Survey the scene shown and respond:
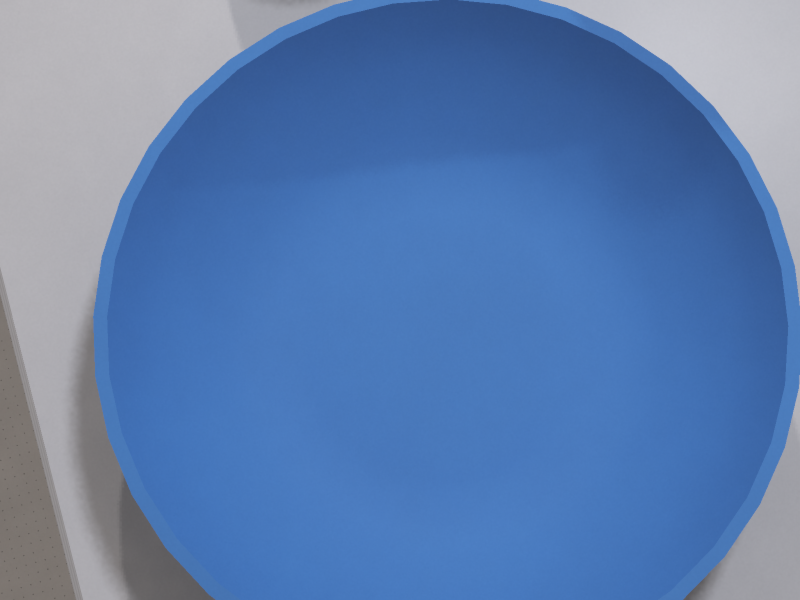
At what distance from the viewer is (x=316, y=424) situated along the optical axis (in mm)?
341

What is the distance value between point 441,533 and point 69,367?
0.10m

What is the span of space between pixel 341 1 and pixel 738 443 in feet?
0.47

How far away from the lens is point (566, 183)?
0.35 meters

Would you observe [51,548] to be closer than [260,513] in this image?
No

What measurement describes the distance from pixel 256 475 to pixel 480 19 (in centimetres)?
11.4

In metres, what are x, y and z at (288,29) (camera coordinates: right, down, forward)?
(-0.025, -0.060, 0.330)

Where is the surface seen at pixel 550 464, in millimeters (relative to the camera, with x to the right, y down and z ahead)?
(34, 38, 339)

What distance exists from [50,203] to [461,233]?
99 millimetres

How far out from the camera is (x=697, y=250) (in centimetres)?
33.6

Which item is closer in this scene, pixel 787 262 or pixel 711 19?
pixel 787 262

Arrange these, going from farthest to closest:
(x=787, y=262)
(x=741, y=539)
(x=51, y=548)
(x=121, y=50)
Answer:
(x=51, y=548) > (x=121, y=50) > (x=741, y=539) > (x=787, y=262)

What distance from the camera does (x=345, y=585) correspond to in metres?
0.32

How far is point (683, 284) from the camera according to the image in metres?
0.34

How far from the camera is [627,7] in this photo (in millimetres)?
364

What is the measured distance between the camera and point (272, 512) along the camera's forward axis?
1.081 feet

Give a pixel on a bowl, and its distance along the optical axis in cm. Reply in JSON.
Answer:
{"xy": [447, 315], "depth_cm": 34.6}

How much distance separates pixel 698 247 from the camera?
0.34 m
